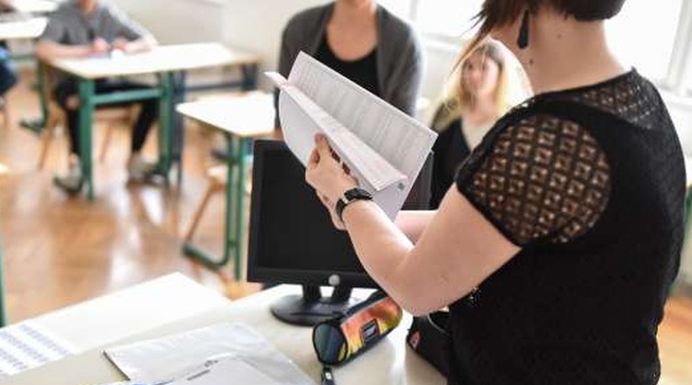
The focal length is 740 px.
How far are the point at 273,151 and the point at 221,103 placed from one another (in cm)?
244

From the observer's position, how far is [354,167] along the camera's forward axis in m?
0.98

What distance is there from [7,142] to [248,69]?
70.1 inches

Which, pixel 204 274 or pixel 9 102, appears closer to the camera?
pixel 204 274

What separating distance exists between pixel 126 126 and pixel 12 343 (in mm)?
4169

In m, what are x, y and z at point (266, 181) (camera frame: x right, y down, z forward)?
(-0.16, -0.02, 1.46)

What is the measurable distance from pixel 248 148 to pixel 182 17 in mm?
3097

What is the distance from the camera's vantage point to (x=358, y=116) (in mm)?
1048

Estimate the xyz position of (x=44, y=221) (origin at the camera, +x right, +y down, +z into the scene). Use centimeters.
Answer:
(-160, 16, 389)

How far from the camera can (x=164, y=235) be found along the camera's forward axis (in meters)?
3.85

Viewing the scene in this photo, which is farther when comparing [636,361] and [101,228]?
[101,228]

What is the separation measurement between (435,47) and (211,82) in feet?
6.70

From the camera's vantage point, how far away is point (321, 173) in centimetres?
103

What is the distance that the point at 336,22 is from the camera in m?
2.43

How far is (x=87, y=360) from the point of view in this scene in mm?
1282

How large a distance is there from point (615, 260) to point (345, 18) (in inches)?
68.8

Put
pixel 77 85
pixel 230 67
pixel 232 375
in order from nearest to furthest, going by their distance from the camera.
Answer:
pixel 232 375 < pixel 77 85 < pixel 230 67

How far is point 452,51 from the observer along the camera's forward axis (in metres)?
4.30

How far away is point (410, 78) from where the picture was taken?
2393mm

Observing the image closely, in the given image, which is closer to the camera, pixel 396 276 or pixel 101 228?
pixel 396 276

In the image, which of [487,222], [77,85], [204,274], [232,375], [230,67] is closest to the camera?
[487,222]

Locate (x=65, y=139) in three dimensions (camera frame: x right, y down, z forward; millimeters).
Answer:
(-2008, -379, 5261)

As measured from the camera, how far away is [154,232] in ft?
12.7
